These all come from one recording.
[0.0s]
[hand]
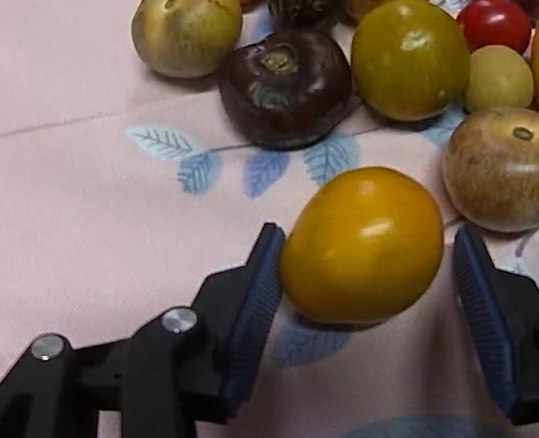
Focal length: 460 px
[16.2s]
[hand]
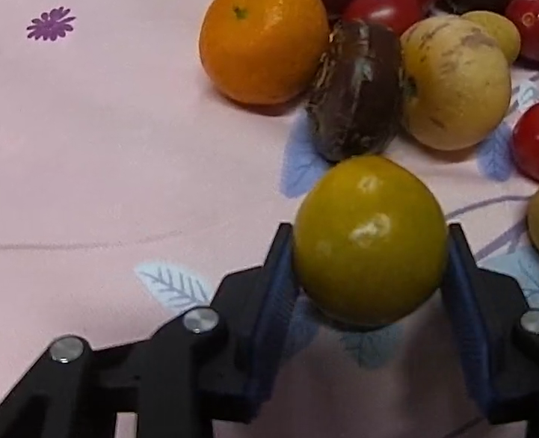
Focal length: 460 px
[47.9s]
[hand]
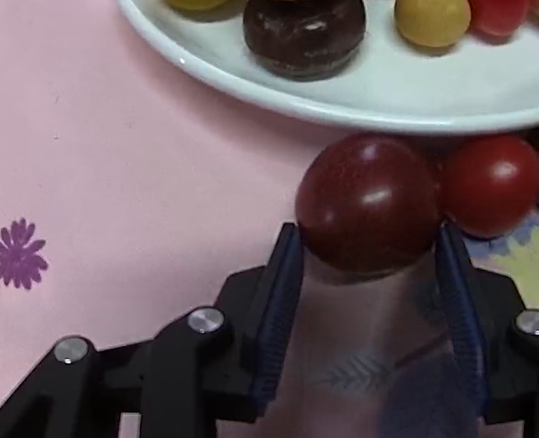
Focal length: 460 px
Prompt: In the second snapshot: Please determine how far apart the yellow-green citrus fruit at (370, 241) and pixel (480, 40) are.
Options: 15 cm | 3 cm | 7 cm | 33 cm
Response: 7 cm

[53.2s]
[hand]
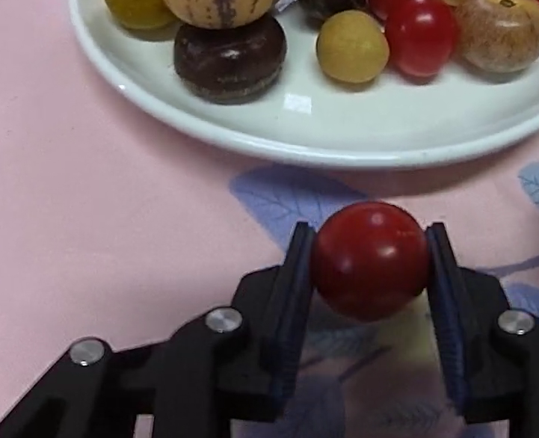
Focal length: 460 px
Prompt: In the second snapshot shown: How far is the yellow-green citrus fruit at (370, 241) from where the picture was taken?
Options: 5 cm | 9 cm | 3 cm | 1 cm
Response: 9 cm

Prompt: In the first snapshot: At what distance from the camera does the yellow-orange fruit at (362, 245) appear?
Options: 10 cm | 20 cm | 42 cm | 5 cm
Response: 10 cm

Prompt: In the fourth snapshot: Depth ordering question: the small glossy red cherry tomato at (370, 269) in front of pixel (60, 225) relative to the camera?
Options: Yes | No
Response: Yes

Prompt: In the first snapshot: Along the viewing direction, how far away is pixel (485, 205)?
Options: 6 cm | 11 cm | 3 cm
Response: 11 cm

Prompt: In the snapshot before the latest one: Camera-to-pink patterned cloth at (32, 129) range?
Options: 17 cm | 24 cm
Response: 17 cm

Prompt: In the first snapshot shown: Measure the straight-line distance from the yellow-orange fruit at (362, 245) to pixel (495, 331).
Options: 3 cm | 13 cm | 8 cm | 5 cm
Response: 3 cm

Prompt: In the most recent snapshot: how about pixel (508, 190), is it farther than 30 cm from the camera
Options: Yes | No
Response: No

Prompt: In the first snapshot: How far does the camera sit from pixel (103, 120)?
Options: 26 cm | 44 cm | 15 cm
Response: 15 cm

